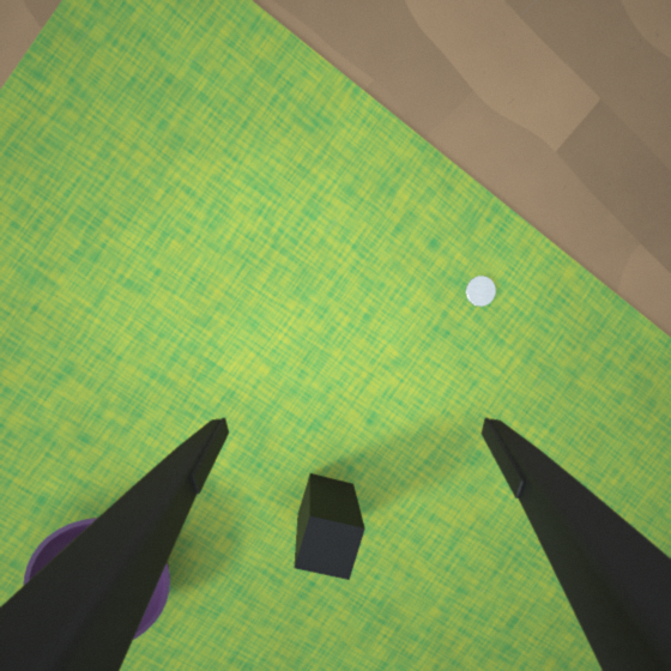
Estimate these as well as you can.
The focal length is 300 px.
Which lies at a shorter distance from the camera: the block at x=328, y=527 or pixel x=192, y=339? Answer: When the block at x=328, y=527 and pixel x=192, y=339 are compared by distance to the camera, the closer is the block at x=328, y=527.
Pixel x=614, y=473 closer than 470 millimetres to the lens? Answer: yes
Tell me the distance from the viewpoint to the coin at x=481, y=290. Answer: The z-distance from the camera to the coin at x=481, y=290 is 213 millimetres.
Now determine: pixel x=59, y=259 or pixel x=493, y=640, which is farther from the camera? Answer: When pixel x=59, y=259 and pixel x=493, y=640 are compared by camera distance, the farther is pixel x=493, y=640.
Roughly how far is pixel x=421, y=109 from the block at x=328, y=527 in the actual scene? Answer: The actual distance between pixel x=421, y=109 and the block at x=328, y=527 is close to 273 millimetres.
